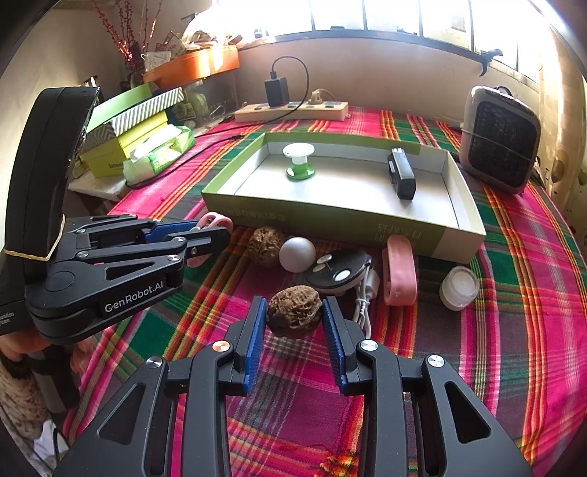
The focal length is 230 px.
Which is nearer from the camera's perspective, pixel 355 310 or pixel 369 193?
pixel 355 310

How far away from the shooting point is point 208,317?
146mm

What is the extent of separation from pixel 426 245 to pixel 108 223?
238mm

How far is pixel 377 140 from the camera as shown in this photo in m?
0.234

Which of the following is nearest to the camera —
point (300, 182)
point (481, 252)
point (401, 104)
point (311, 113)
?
point (481, 252)

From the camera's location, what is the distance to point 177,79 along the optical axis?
0.398 metres

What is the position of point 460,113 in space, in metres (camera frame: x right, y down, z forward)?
(0.418, -0.330, 0.368)

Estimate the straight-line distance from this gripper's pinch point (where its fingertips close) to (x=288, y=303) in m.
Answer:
0.024

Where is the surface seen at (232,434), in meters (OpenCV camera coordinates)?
(-0.034, 0.107, 0.092)

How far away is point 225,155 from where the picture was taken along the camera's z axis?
0.324 meters

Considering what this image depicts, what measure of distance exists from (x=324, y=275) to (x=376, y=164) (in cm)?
18.3

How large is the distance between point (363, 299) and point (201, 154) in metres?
0.352

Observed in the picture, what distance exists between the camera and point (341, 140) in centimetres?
25.0

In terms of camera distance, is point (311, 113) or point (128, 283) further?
point (311, 113)

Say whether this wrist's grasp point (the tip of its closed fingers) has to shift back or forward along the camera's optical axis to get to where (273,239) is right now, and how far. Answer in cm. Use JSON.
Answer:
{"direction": "forward", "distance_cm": 2.9}

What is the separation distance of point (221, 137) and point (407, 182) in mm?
364

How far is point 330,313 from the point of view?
10.2cm

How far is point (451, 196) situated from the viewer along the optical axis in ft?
0.641

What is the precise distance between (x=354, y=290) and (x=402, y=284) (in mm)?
35

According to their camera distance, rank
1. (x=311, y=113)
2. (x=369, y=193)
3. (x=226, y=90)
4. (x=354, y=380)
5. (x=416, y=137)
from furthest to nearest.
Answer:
(x=226, y=90), (x=311, y=113), (x=416, y=137), (x=369, y=193), (x=354, y=380)

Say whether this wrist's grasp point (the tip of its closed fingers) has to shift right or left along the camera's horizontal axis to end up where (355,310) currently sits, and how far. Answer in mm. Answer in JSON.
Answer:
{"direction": "right", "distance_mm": 37}

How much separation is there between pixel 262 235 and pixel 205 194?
75mm

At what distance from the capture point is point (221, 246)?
6.41 inches

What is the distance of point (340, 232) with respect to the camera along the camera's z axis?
169 millimetres

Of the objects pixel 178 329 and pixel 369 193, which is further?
pixel 369 193

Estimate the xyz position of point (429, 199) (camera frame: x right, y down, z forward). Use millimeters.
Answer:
(142, -48, 200)

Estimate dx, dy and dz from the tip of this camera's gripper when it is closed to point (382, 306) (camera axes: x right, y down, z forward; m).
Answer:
(0.058, 0.003, 0.008)
